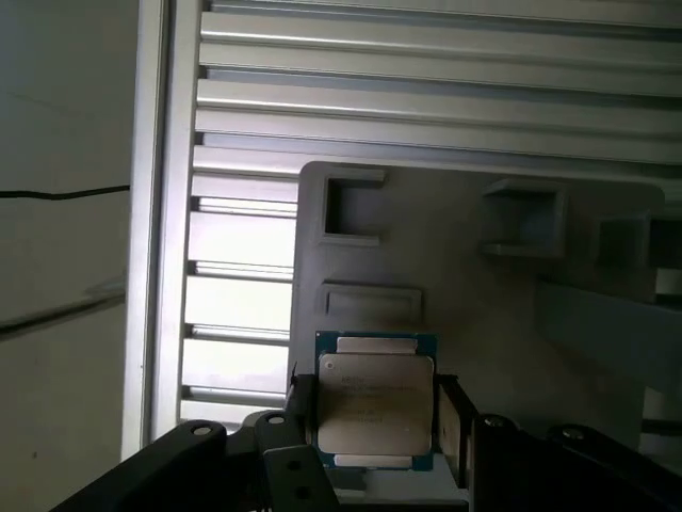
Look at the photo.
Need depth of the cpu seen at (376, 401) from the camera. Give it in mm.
154
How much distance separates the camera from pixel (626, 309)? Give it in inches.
6.4
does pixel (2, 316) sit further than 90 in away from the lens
Nope.
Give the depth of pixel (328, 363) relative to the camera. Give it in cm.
15.4
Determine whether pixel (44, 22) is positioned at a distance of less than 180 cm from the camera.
Yep.
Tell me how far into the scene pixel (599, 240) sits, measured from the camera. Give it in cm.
24.7
